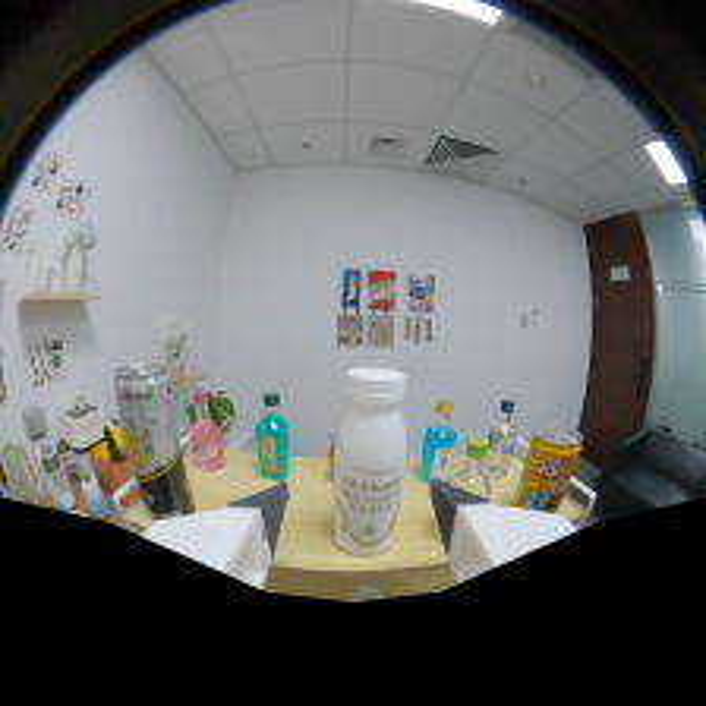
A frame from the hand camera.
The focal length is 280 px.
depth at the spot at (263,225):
1907 millimetres.
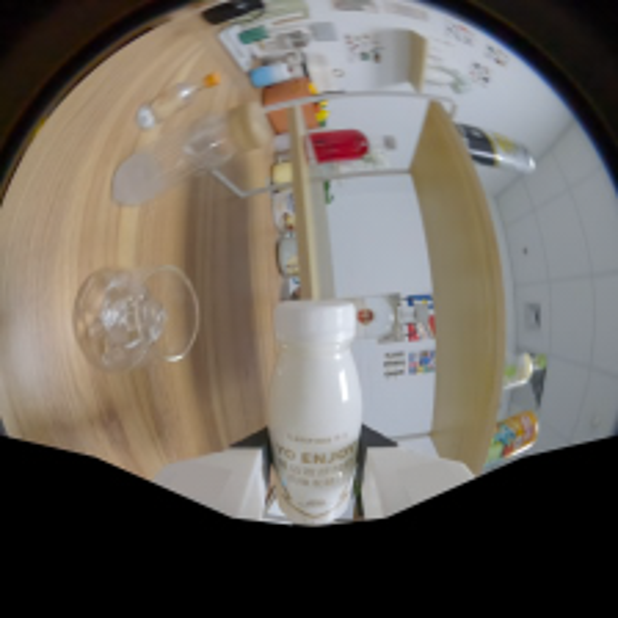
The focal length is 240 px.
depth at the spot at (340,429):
88 millimetres.
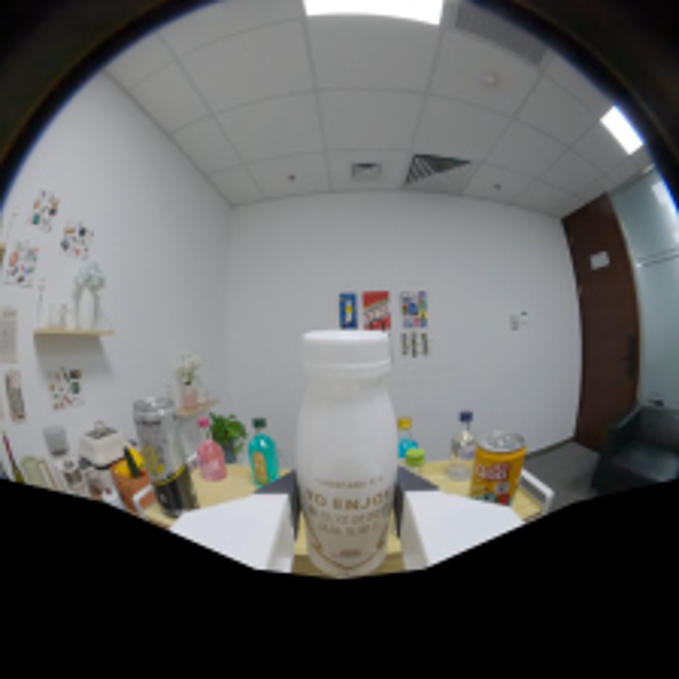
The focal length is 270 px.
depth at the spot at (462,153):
1395 millimetres.
